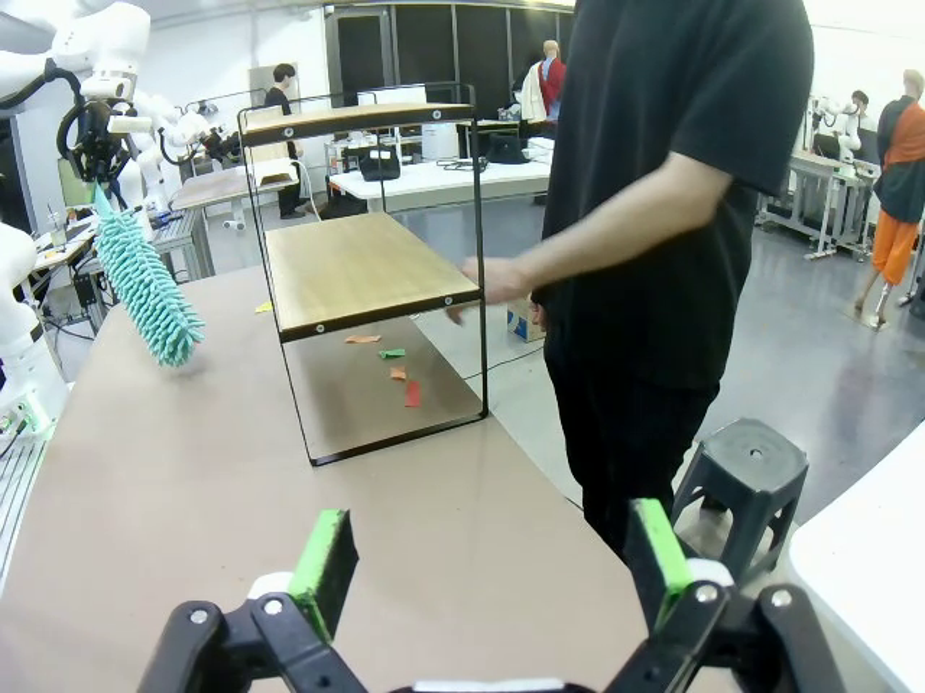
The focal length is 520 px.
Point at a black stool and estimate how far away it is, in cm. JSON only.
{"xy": [745, 461], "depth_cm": 108.1}
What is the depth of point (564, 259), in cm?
55.3
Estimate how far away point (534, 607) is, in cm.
38.0
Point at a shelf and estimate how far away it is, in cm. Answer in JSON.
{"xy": [354, 267], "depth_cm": 60.5}
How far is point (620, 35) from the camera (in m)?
0.49
